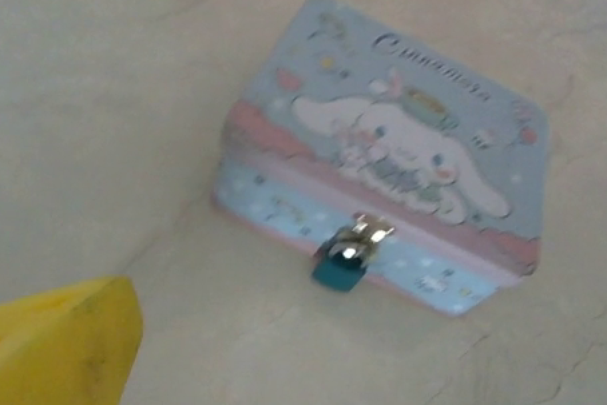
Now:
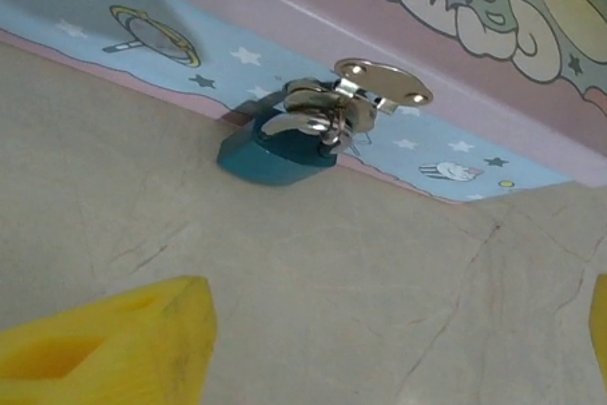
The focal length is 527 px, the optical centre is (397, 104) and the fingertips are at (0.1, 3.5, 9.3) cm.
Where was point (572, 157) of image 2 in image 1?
[477, 263]
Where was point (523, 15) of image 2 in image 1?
[445, 194]
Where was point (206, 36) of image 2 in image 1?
[304, 208]
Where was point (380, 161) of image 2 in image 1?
[395, 279]
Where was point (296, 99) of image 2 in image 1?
[341, 235]
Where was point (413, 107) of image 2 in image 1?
[390, 236]
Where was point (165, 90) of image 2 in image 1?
[289, 237]
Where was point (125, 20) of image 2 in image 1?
[275, 203]
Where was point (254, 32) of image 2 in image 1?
[322, 204]
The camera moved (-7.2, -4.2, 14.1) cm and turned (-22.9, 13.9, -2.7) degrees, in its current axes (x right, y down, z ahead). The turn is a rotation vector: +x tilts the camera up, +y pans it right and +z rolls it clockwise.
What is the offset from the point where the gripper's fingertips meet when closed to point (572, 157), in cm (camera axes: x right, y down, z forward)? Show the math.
Same point in image 1: (477, 263)
Lens distortion: small
With the camera's turn undone = (477, 263) rotated by (22.9, -13.9, 2.7) degrees = (344, 47)
Parallax in x = 344 - 572 = -228 px
Pixels from centre = 344 - 397 = -53 px
Depth = (focal length * move right - pixels from centre * move ahead) / parallax = (527 * (-7.2) - (-53) * 14.1) / (-228) = (-3794.4 - (-747.3)) / (-228) = -3047.1 / (-228) = 13.4 cm
Right of the camera = (x - centre x) * depth / focal length = (572 - 397) * 13.4 / 527 = 4.4 cm
Down from the camera = (y - centre y) * depth / focal length = (157 - 104) * 13.4 / 527 = 1.3 cm
Offset = (right, down, depth) - fingertips = (4.4, 1.3, 13.4) - (0.1, 3.5, 9.3) = (4.3, -2.2, 4.1) cm
Between the fingers? no
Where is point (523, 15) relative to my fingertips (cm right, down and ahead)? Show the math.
Same point in image 1: (445, 194)
Lens distortion: small
With the camera's turn undone = (445, 194) rotated by (22.9, -13.9, 2.7) degrees = (315, -22)
Parallax in x = 315 - 523 = -208 px
Pixels from centre = 315 - 397 = -82 px
Depth = (focal length * move right - pixels from centre * move ahead) / parallax = (527 * (-7.2) - (-82) * 14.1) / (-208) = (-3794.4 - (-1156.2)) / (-208) = -2638.2 / (-208) = 12.7 cm
Right of the camera = (x - centre x) * depth / focal length = (523 - 397) * 12.7 / 527 = 3.0 cm
Down from the camera = (y - centre y) * depth / focal length = (15 - 104) * 12.7 / 527 = -2.1 cm
Offset = (right, down, depth) - fingertips = (3.0, -2.1, 12.7) - (0.1, 3.5, 9.3) = (2.9, -5.6, 3.4) cm
Between the fingers? no
